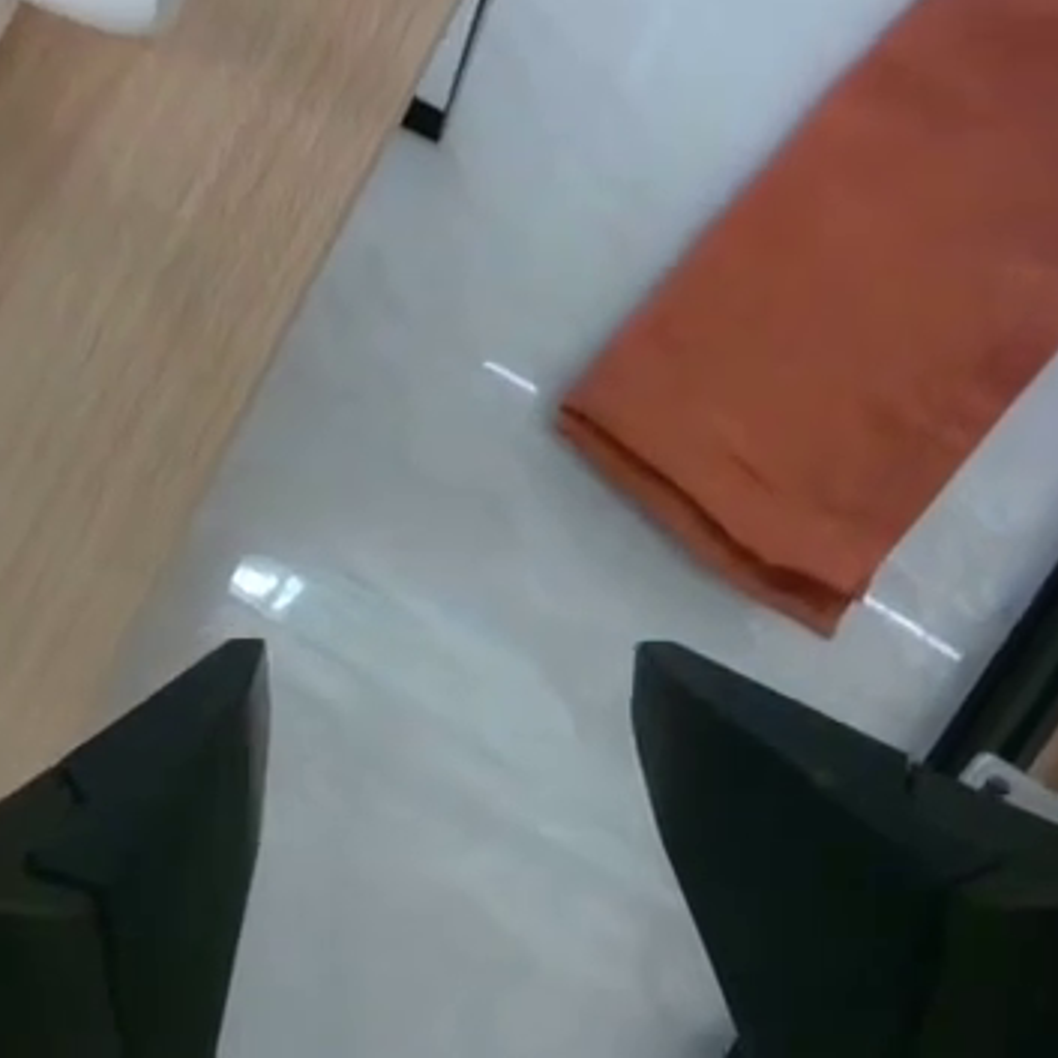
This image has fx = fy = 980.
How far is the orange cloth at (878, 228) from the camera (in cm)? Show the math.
Physical size ≈ 11.6 cm
Endpoints: (785, 144), (1039, 373)
Size in the image = √((1039 − 785)² + (373 − 144)²) = 342 px
Depth = focal length × physical size / size in the image = 980 × 11.6 / 342 = 33.2 cm
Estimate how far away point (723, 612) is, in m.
0.349
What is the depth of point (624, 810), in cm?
35.1
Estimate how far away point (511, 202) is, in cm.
34.1
